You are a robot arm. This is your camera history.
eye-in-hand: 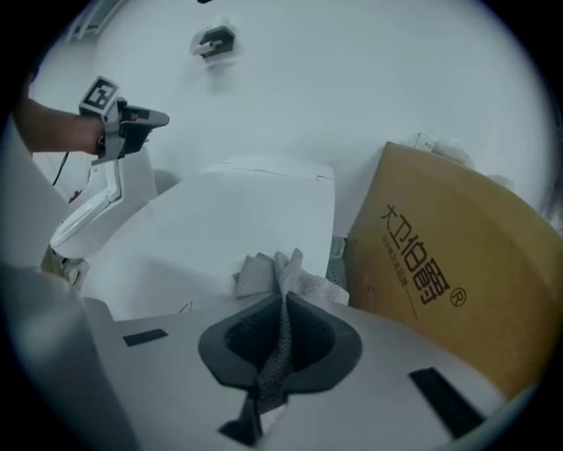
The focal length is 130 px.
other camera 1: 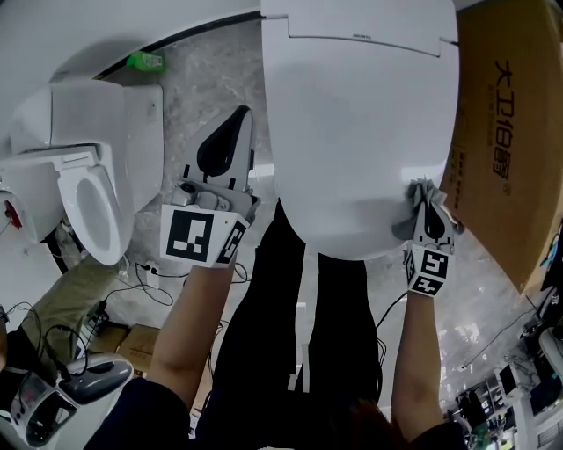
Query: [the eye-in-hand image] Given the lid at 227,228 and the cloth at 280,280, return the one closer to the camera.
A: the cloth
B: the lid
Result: A
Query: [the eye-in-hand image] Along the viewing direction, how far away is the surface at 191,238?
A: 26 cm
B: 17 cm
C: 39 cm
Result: B
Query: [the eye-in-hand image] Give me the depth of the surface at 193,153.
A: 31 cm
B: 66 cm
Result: B
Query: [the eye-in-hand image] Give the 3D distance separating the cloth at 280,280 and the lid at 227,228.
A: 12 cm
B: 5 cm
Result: A
